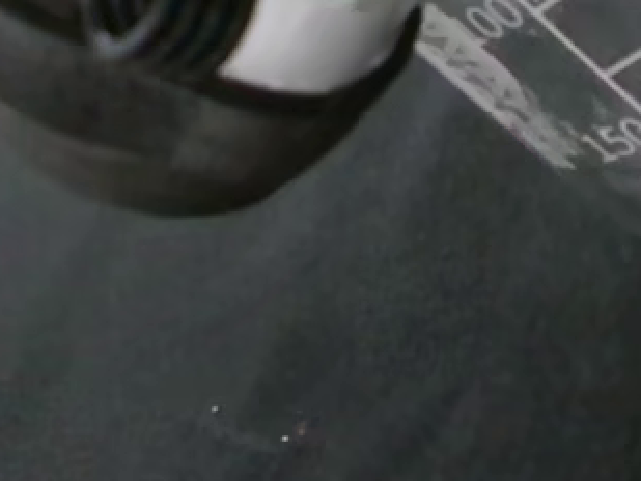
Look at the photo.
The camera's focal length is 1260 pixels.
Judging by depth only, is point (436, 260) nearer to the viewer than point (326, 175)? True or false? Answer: True.
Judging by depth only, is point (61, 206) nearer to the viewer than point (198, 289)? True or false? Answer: False.
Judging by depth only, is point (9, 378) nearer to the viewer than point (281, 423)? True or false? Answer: False.
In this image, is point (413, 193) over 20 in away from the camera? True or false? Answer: False.
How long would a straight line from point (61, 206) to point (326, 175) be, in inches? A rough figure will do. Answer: 4 in.
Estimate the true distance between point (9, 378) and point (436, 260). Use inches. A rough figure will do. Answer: 4 in.
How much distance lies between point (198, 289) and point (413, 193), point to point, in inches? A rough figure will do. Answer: 2 in.
